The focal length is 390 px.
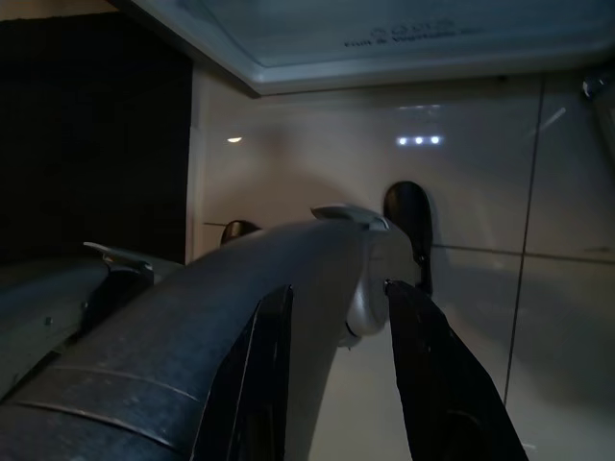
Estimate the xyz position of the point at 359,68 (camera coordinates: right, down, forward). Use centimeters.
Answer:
(7.2, -21.8, 54.2)

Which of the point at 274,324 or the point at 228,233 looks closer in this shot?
the point at 274,324

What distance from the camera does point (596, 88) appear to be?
491 millimetres

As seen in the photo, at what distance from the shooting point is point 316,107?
640 millimetres

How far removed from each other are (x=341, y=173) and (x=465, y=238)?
21.5 centimetres

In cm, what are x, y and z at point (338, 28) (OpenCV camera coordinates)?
(3.8, -24.2, 47.7)

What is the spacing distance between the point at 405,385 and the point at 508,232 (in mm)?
548

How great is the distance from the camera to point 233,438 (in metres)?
0.07

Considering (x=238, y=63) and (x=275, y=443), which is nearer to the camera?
(x=275, y=443)

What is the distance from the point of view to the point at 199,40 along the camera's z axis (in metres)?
0.47

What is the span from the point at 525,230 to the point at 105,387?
0.59 m

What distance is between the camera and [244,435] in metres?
0.07

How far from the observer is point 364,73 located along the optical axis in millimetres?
544

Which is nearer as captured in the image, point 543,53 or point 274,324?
point 274,324

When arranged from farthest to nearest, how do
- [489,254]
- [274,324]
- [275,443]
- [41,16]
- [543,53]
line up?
[41,16], [489,254], [543,53], [274,324], [275,443]

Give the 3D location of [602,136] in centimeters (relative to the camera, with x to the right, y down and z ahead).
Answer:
(39.1, -11.8, 51.8)

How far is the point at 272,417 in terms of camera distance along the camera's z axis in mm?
69

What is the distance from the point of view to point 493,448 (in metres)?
0.06

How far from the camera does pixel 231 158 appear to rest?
27.31 inches

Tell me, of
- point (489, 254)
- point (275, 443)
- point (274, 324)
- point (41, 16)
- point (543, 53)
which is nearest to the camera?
point (275, 443)

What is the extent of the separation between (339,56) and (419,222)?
0.26 m

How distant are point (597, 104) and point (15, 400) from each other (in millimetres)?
617

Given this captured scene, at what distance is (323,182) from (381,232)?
1.069 ft
